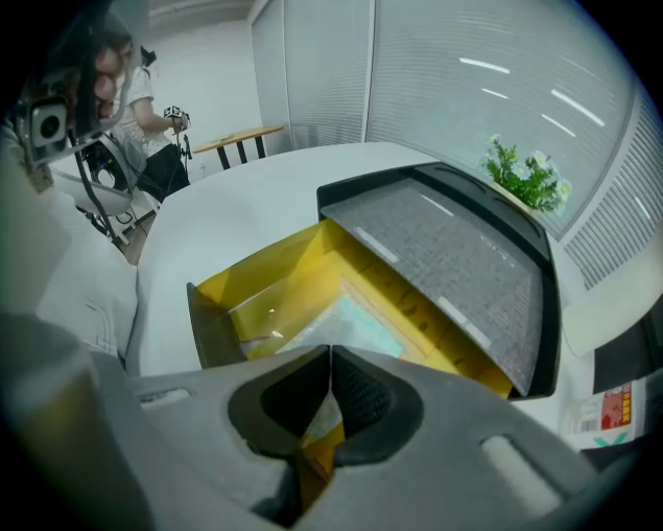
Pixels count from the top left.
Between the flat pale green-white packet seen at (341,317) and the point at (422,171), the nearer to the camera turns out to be the flat pale green-white packet seen at (341,317).
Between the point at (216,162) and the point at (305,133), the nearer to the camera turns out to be the point at (305,133).
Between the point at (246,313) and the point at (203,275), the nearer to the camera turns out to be the point at (246,313).
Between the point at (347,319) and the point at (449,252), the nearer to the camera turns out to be the point at (449,252).
